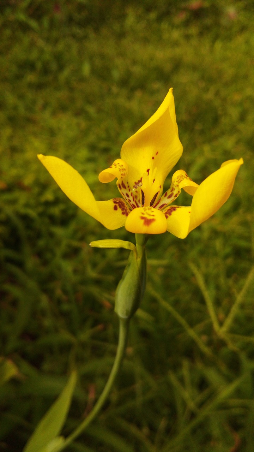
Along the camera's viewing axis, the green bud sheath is 18.1 centimetres out.
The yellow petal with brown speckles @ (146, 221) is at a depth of 16.9 centimetres.
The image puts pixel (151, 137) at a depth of 19.0 centimetres.
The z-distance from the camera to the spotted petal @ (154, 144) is 19.2 centimetres.
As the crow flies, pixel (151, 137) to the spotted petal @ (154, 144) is 0.3 centimetres.
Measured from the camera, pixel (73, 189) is 15.9 centimetres away.
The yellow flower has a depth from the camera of 19.7 centimetres.
